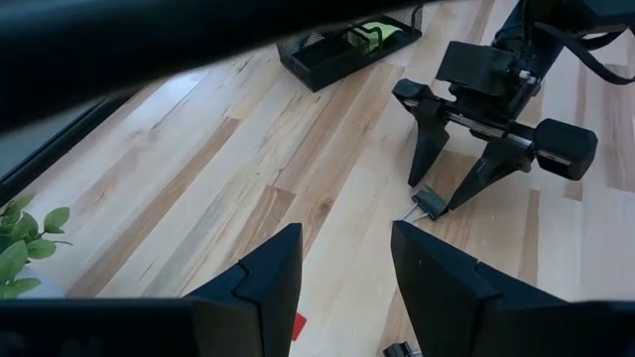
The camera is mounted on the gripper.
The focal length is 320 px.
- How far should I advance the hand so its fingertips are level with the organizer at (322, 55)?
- 42.9 cm
